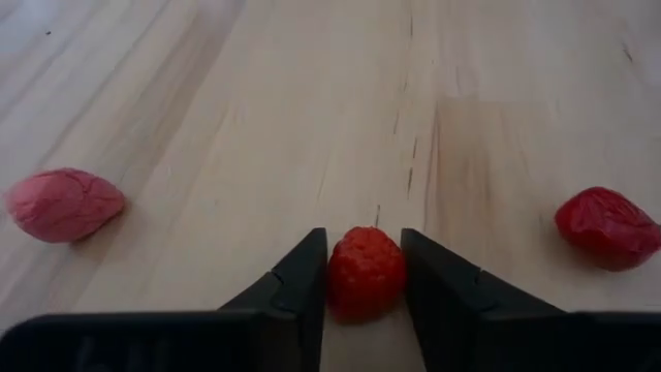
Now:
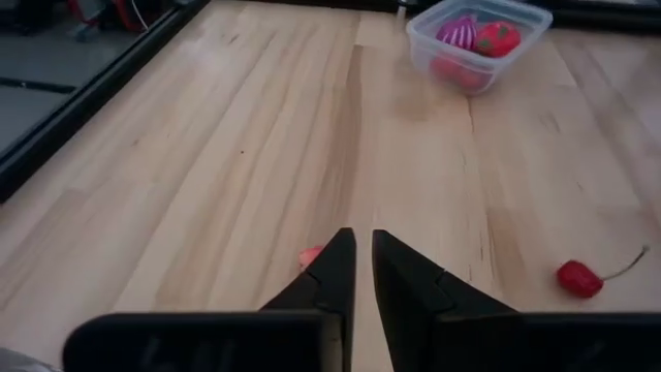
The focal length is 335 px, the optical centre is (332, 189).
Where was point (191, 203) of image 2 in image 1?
out of view
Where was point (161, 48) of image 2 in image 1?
out of view
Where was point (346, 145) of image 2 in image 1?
[219, 15]
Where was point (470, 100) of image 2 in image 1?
out of view
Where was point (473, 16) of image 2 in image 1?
out of view
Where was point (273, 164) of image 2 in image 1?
[89, 50]
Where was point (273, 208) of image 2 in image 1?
[59, 115]
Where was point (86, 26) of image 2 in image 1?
out of view
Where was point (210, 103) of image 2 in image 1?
out of view
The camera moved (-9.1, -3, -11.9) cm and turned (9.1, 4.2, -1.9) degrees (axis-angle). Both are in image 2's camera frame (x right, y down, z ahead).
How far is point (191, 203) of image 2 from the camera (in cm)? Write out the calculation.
Match in image 1: out of view, so can't triangulate
Depth ≈ 26.8 cm
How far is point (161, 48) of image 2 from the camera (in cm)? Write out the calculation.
Match in image 1: out of view, so can't triangulate
Depth ≈ 42.8 cm
